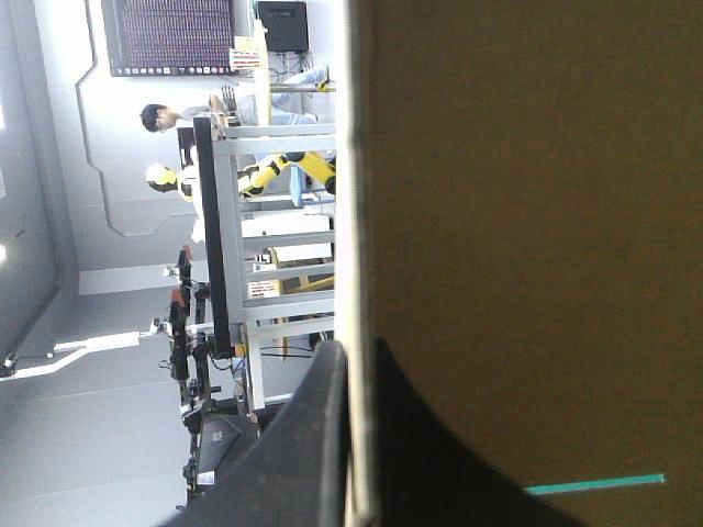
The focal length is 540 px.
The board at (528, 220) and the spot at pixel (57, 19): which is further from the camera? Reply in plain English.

Between the board at (528, 220) and the spot at pixel (57, 19), the one lying at greater depth is the spot at pixel (57, 19).

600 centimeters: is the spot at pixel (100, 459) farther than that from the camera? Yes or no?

no

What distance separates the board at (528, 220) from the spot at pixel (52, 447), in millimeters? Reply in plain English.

distance from the board at (528, 220) to the spot at pixel (52, 447) is roughly 3807 millimeters

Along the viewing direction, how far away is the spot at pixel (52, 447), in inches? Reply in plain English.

In camera coordinates, the spot at pixel (52, 447) has a depth of 128.2 inches.

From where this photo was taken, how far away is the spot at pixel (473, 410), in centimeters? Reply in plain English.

The spot at pixel (473, 410) appears at a camera distance of 15.1 centimeters.

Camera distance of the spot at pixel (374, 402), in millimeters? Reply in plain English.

Seen from the camera, the spot at pixel (374, 402) lies at a depth of 89 millimeters.

